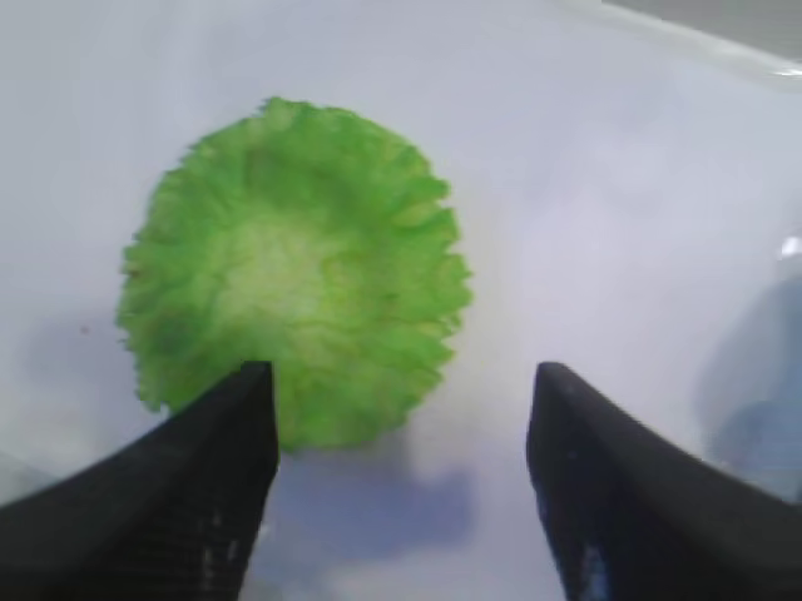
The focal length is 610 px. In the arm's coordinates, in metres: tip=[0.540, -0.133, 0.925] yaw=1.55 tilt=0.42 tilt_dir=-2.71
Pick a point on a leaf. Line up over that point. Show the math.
Leaf: at (297, 322)
Going straight down, the gripper lands at: (444, 361)
Offset right in the image ~ -0.048 m
Offset up in the image ~ 0.011 m
Image right, in the arm's axes = (cos(yaw), sin(yaw)) = (cos(1.55), sin(1.55)) = (0.021, 1.000)
Image up, in the arm's axes = (-sin(yaw), cos(yaw)) = (-1.000, 0.021)
Move = offset right * image right + offset up * image up = -0.048 * (0.021, 1.000) + 0.011 * (-1.000, 0.021) = (-0.012, -0.048) m
Goal = tip + move = (0.540, -0.133) + (-0.012, -0.048) = (0.528, -0.181) m
Length of the move = sqrt((-0.012)**2 + (-0.048)**2) = 0.049 m
Already lined up (within 0.02 m)? 0.049 >= 0.02, so no
